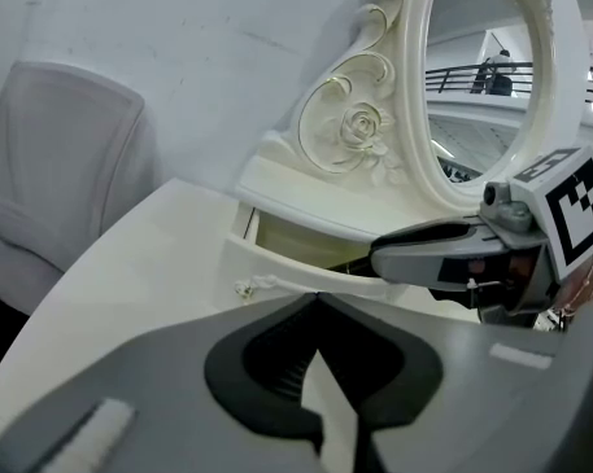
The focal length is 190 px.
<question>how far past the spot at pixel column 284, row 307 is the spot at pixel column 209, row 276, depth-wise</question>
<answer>about 0.090 m</answer>
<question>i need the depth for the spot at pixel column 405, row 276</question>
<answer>about 0.138 m</answer>
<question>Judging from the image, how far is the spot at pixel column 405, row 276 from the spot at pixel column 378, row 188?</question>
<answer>about 0.205 m</answer>
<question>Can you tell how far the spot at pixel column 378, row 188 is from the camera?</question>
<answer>about 0.302 m</answer>
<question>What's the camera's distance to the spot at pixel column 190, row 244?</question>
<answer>about 0.206 m</answer>
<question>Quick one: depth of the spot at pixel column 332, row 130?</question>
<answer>about 0.235 m</answer>
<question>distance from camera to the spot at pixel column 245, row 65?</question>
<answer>about 0.215 m</answer>
